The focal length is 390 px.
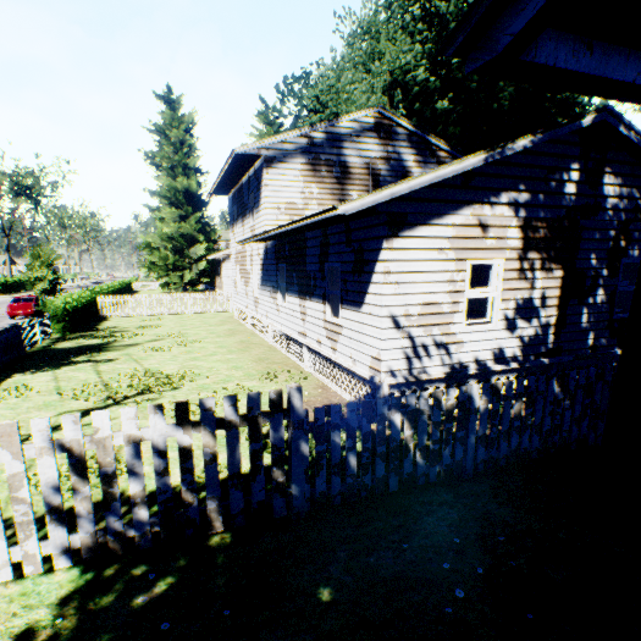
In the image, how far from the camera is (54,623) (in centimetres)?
371

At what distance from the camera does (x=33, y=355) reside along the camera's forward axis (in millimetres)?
15965

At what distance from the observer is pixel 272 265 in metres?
16.3

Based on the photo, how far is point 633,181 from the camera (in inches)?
407

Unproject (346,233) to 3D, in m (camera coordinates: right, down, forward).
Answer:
(0.61, -2.07, 9.61)

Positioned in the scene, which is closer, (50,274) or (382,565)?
(382,565)

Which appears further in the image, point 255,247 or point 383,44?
point 383,44

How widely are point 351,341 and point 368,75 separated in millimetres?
30644

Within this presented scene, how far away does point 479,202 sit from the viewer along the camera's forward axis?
343 inches

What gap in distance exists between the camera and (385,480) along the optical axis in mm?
5897

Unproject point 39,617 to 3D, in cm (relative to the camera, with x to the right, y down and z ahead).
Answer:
(-291, 307, 378)

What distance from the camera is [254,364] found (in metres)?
14.3

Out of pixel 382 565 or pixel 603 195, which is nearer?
pixel 382 565

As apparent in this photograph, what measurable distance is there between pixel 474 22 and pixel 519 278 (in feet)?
28.7

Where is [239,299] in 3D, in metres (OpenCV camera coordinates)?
(-5.06, -1.26, 24.51)

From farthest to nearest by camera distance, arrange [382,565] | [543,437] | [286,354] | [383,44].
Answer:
[383,44] > [286,354] > [543,437] > [382,565]

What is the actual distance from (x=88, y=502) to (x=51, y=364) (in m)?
12.6

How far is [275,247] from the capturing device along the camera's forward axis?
15799mm

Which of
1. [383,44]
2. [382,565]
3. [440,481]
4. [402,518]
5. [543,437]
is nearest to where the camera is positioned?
[382,565]

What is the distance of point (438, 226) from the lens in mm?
8419

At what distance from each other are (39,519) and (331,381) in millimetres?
7458

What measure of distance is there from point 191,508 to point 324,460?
186 centimetres

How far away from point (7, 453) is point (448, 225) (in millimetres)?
8271
